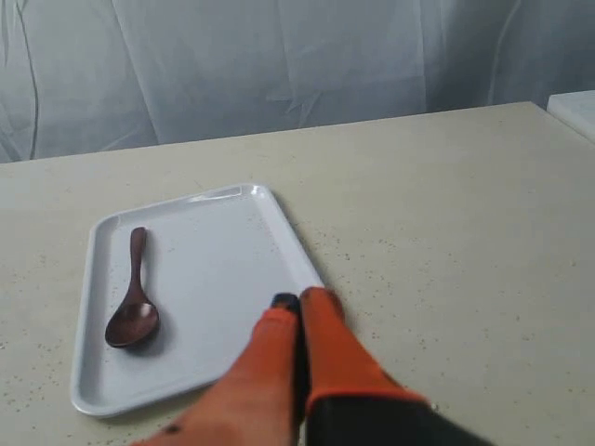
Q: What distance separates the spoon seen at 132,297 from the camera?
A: About 0.389 meters.
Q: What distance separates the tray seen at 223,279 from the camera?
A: About 0.417 meters.
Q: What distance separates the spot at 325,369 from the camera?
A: About 0.081 meters.
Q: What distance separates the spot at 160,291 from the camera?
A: About 0.411 meters.
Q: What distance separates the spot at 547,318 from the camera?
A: About 0.348 meters.
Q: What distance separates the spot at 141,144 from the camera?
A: About 0.832 meters.
